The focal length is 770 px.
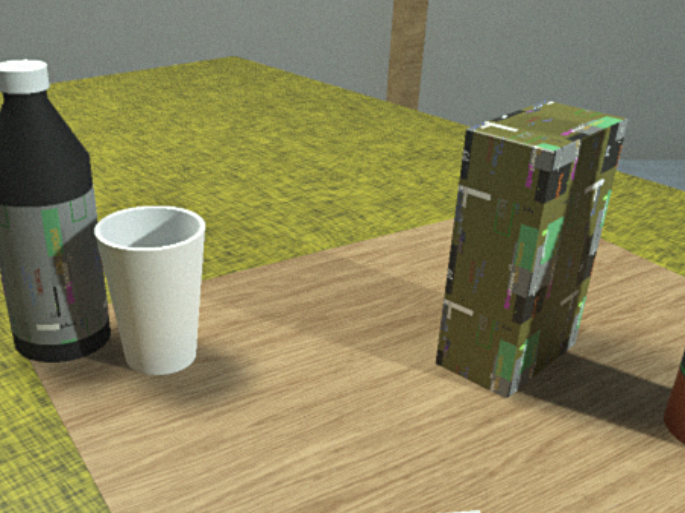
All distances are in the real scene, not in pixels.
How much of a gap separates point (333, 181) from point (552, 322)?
0.40 metres

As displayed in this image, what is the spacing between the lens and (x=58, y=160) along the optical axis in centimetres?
47.3

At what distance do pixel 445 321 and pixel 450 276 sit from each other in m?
0.03

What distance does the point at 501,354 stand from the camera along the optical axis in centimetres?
50.2

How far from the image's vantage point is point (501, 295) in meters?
0.49

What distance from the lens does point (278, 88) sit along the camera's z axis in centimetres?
122.3

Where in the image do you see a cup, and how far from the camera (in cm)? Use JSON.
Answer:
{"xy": [154, 284], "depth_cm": 47.7}

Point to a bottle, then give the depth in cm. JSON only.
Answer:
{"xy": [43, 222], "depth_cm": 47.8}

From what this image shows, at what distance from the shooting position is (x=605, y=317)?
2.021 ft

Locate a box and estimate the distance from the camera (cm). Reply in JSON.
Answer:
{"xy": [524, 240], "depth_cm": 46.5}

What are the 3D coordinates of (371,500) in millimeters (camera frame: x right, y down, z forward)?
(16, 135, 420)

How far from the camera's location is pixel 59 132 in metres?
0.48

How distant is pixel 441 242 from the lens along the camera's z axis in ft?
2.40

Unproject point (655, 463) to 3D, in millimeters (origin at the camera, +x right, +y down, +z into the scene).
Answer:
(187, 124, 461)

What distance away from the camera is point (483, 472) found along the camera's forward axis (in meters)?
0.45
